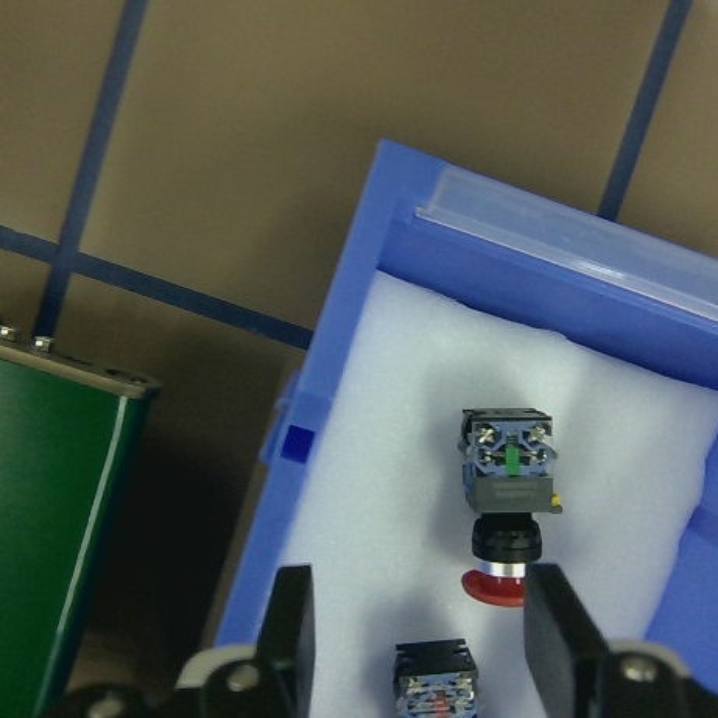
**Question:** How far is the white foam sheet near column 383, row 519 laterally from where the fingertips are in metres? Just the number. Positive means right.
**Answer:** -0.004

**Question:** How much more must the gripper move forward for its fingers to be level with the white foam sheet near column 383, row 519 in metres? Just the number.
**Answer:** 0.166

